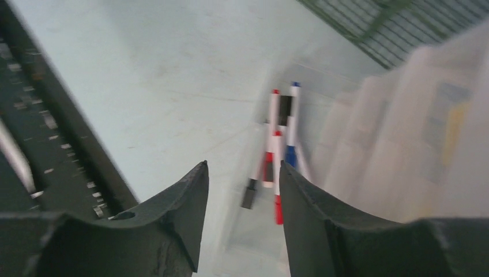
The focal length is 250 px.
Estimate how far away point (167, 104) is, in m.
0.300
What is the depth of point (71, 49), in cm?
29.7
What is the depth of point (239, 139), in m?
0.304
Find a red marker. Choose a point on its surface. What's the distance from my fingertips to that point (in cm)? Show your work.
Where the fingertips would meet: at (243, 166), depth ≈ 14.9 cm
Red marker: at (277, 138), depth ≈ 27.5 cm
Forward = object depth - fingertip depth = 27.5 - 14.9 = 12.6 cm
Right of the fingertips ≈ 3.6 cm
Down from the fingertips ≈ -1.7 cm
Total distance = √(forward² + right² + down²) = √(12.6² + 3.6² + (-1.7)²) = 13.2 cm
